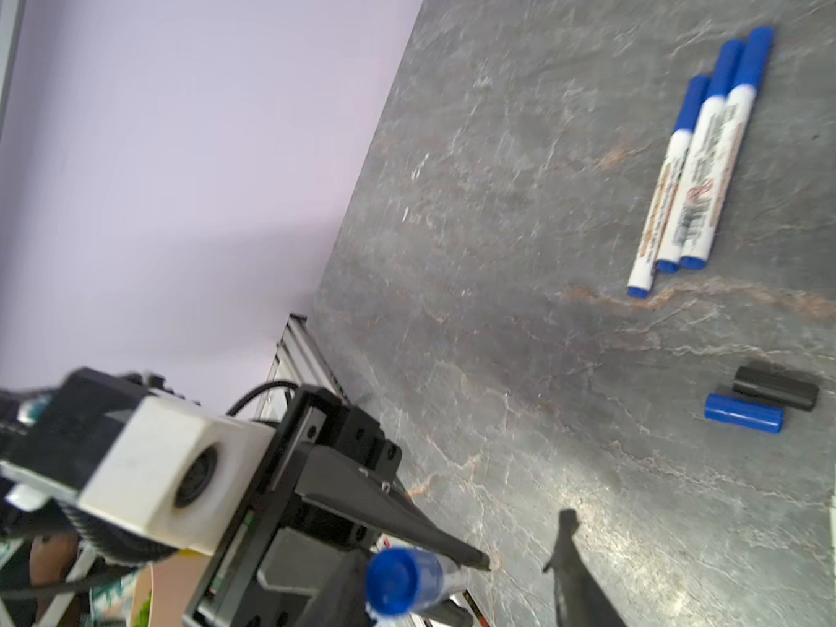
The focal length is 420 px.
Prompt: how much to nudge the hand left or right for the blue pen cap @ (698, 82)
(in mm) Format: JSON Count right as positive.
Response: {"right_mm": 156}

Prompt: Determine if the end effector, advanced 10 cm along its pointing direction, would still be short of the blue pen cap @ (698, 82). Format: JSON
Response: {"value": true}

